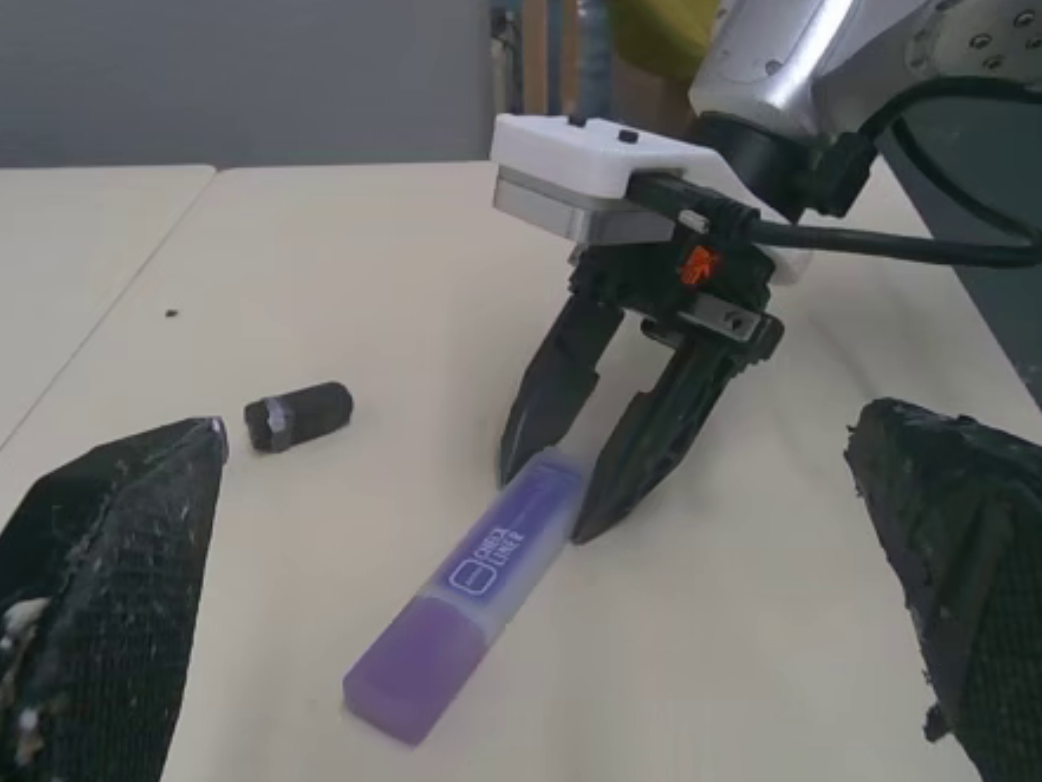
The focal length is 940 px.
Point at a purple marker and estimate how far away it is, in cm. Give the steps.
Pixel: (417, 665)
Opposite edges: (440, 569), (506, 622)
Size in pixels = sqrt((506 - 440)^2 + (622 - 569)^2) = 85 px
True size ≈ 2.5 cm
Depth = focal length * true size / size in pixels = 940 * 2.5 / 85 = 27.6 cm
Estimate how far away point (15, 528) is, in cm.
7.2
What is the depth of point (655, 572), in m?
0.292
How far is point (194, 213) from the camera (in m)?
0.567
